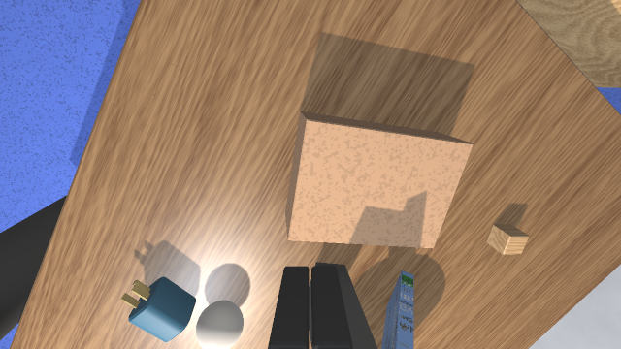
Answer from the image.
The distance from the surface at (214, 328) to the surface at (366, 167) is 0.191 m.
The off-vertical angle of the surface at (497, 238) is 0 deg.
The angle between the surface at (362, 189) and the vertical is 90 deg.
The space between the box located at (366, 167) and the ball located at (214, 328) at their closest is 0.102 m.
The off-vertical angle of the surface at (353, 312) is 0 deg.
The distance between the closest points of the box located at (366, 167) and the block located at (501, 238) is 0.098 m.
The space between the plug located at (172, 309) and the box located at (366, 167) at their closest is 0.122 m.
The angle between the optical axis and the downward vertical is 22 deg.
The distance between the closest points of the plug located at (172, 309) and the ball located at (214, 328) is 0.008 m.
